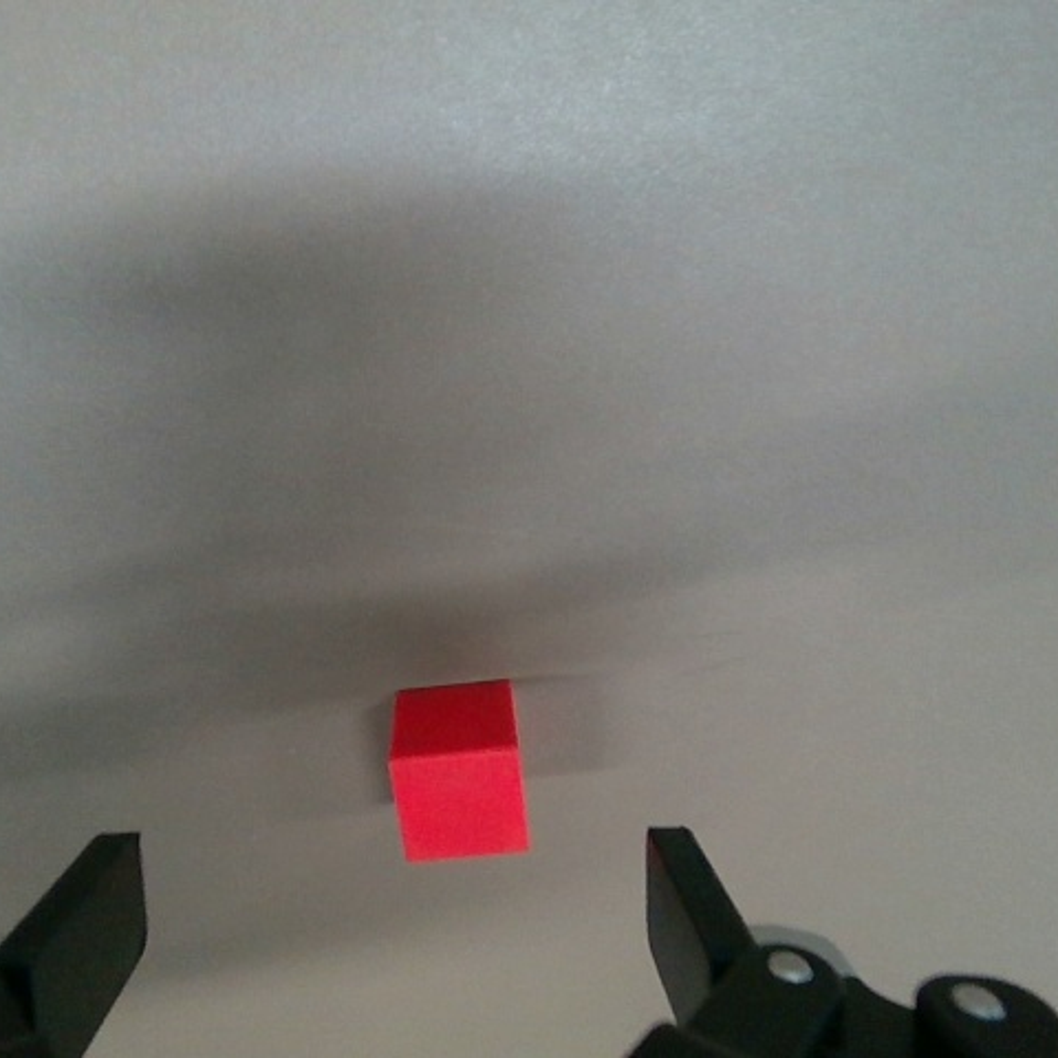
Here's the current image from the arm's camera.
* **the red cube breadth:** 3.5 cm
